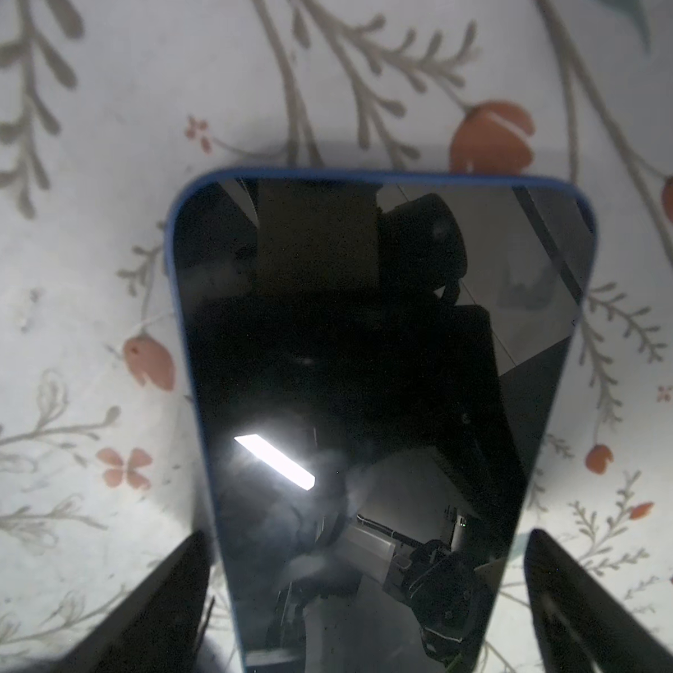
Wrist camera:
### tell me up or down in the wrist image to point at the back phone at (373, 349)
up

### In the left-right direction, how far is the back phone at (373, 349) from the fingers?
right: 0.2 cm

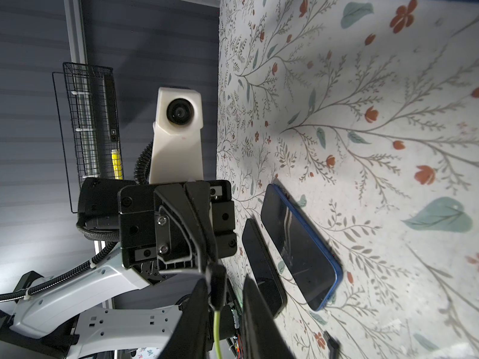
### In the left-right direction, how far is the short black plug at (218, 287) from the fingers?
left: 0.5 cm

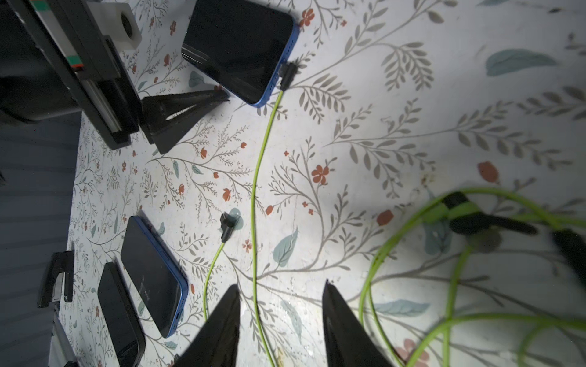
### In the left-right direction, how far is the loose plug at (226, 225) from the fingers?
left: 5.2 cm

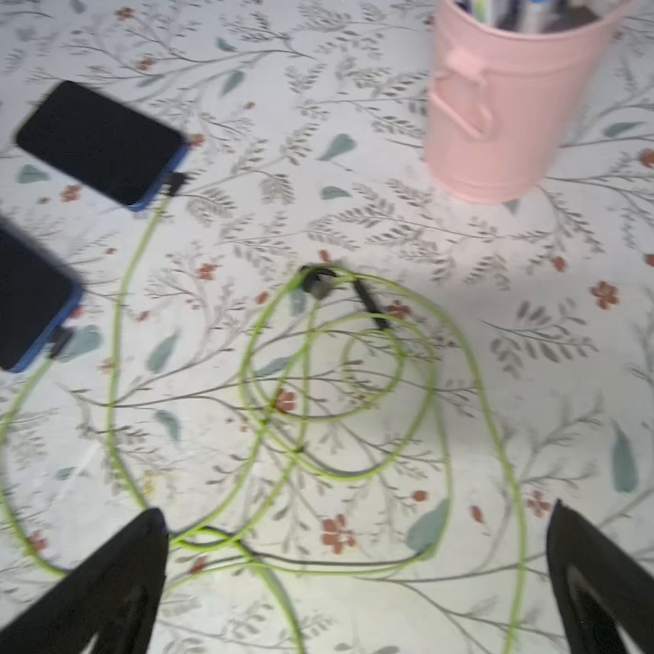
### In the left-right direction, how far is the wired earphones at (354, 476) from the fingers?
left: 0.6 cm

